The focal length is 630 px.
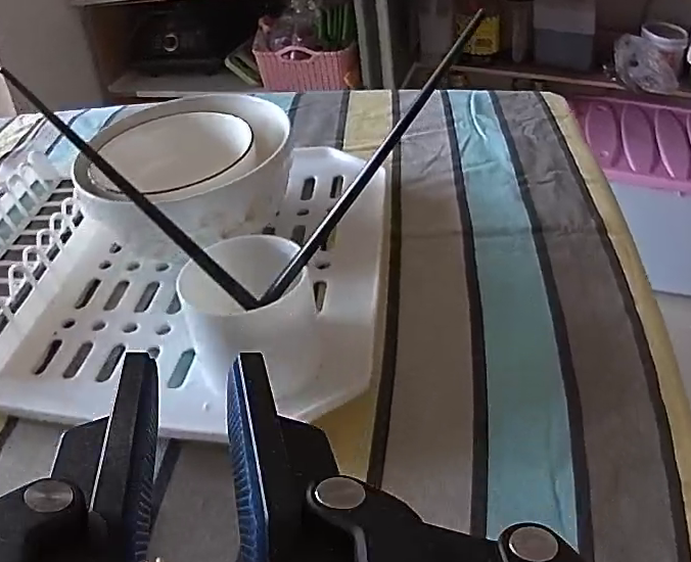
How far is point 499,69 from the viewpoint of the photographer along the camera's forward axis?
147.4 centimetres

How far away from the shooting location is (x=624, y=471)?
0.938 ft

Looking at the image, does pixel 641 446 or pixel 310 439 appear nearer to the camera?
pixel 310 439

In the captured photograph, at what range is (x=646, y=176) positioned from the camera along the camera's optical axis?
46.85 inches

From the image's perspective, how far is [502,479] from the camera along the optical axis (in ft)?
0.956

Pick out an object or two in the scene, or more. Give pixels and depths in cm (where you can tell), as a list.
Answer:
- white bowl (192,165)
- striped table (519,348): 35.8 cm
- white cup (254,323): 29.1 cm

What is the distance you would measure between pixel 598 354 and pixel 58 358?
322 mm

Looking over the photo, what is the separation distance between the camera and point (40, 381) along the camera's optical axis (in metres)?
0.337

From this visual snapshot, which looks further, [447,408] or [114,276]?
[114,276]

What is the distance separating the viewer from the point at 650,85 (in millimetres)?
1320

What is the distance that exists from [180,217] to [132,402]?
27.8cm

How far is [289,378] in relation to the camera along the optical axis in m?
0.319

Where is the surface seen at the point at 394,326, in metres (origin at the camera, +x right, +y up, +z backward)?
(0.030, -0.027, -0.378)

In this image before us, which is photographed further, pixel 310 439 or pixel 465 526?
pixel 465 526

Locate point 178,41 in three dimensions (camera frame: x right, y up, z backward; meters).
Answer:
(-0.402, 0.599, -1.453)

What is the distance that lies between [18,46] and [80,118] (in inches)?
29.66

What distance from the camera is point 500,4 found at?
1412 millimetres

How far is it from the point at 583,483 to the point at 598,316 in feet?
0.396
